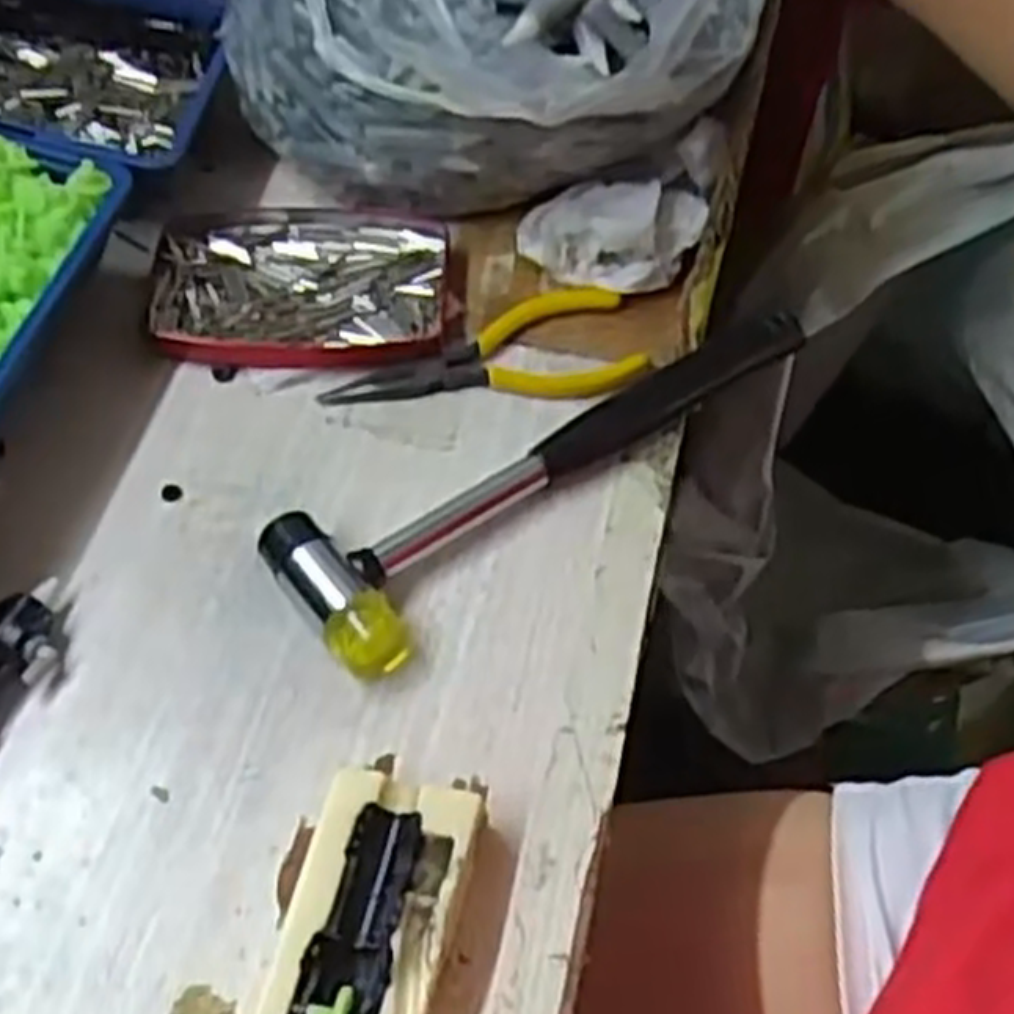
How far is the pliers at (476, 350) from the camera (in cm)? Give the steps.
Edges: (335, 388), (634, 379)
Physical span across the line of sight ~ 12.0 cm
Span in pixels = sqrt((634 - 335)**2 + (388 - 379)**2) = 299 px
Focal length ~ 1240 px
Distance from the camera = focal length * physical span / span in pixels = 1240 * 12.0 / 299 = 49.8 cm
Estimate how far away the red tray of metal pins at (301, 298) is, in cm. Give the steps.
Edges: (147, 296), (458, 296)
Physical span across the line of sight ~ 13.0 cm
Span in pixels = 458 - 147 = 311 px
Distance from the camera = focal length * physical span / span in pixels = 1240 * 13.0 / 311 = 51.8 cm
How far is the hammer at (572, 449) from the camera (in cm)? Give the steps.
Edges: (265, 566), (804, 338)
Physical span across the line of sight ~ 21.9 cm
Span in pixels = sqrt((804 - 265)**2 + (566 - 338)**2) = 585 px
Distance from the camera = focal length * physical span / span in pixels = 1240 * 21.9 / 585 = 46.4 cm
